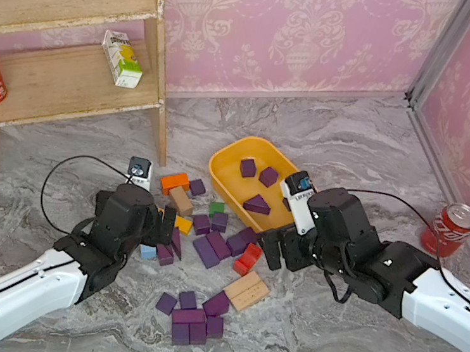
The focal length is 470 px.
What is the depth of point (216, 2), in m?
1.048
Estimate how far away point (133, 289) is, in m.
0.908
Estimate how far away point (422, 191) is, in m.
1.050
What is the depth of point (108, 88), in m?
0.944
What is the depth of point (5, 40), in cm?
113.9
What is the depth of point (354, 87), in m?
1.251
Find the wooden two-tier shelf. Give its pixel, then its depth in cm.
(44, 84), 95.9 cm
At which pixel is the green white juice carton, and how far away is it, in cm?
(121, 57), 92.5 cm
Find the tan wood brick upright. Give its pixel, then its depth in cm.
(183, 203), 100.0 cm
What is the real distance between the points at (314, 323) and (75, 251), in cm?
49.9
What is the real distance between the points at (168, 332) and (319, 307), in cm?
28.6
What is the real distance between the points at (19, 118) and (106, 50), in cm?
22.7
